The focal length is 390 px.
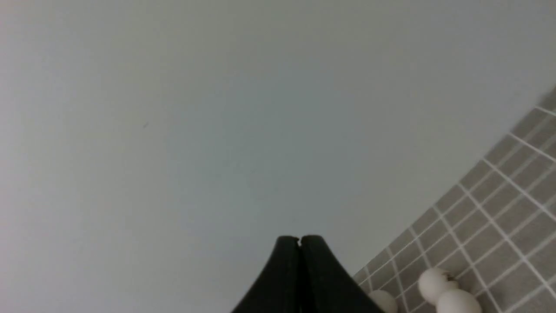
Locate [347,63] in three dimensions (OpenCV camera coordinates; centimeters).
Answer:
(7.9, -13.1, 51.3)

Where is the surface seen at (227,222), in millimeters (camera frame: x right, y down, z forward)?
(-90, 91, 602)

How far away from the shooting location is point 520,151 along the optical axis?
0.525 metres

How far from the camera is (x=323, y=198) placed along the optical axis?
0.586 metres

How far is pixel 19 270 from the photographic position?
63.5 centimetres

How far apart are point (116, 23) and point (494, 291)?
521mm

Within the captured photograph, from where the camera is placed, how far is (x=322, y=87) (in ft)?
1.723

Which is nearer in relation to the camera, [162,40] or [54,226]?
[162,40]

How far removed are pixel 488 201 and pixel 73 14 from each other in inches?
22.22

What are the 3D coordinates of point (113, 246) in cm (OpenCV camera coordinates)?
(-27.2, 13.0, 62.0)

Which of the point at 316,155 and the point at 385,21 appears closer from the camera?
the point at 385,21

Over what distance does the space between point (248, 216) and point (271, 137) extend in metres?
0.131

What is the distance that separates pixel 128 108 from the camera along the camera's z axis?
1.729 feet

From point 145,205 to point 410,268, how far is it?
39.4 cm

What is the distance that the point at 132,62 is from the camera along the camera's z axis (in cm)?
50.2

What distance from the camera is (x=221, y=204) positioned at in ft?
1.937

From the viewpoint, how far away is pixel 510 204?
469mm

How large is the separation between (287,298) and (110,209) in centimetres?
58.0

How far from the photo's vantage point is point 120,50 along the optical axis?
49.6 cm

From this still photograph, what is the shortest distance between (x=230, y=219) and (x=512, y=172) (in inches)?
15.50
